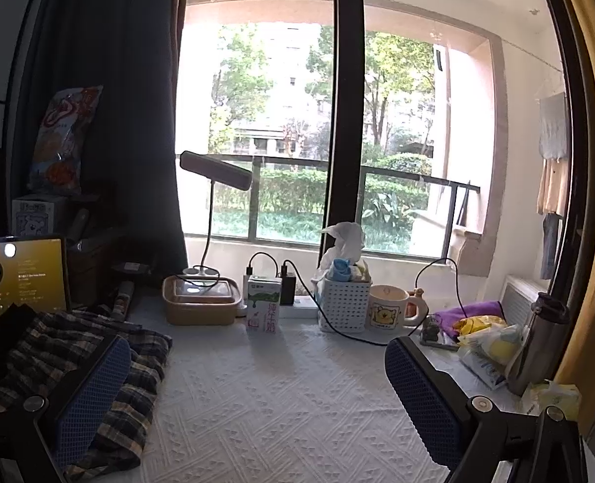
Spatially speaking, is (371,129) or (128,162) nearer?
(128,162)

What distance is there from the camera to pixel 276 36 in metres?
1.737

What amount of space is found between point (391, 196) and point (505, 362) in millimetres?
1857

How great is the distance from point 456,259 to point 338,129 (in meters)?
1.863

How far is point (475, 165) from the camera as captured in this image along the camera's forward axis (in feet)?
6.624

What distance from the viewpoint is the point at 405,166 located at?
211.0 centimetres

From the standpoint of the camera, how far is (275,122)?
191.3 centimetres

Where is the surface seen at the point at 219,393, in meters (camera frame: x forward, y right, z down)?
(0.392, -0.108, 0.222)

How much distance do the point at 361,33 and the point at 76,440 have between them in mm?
813

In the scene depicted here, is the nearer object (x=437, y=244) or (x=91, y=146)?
(x=91, y=146)

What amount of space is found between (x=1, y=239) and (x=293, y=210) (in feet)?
6.186

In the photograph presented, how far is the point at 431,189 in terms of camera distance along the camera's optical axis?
2.132 m

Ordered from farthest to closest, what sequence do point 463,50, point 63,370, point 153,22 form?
point 463,50 → point 153,22 → point 63,370

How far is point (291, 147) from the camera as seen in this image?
77.31 inches

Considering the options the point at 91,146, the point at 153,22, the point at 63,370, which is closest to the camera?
the point at 63,370

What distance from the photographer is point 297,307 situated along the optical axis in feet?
2.160

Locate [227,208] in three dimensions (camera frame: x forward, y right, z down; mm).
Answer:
(2173, -503, -244)

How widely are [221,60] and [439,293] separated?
7.585ft

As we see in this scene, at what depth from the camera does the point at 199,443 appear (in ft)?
0.964

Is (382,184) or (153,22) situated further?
(382,184)

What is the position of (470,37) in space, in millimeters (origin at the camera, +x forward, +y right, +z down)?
(1726, 1438, -1601)

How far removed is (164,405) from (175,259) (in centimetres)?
37.3

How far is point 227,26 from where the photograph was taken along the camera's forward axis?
1.703 meters
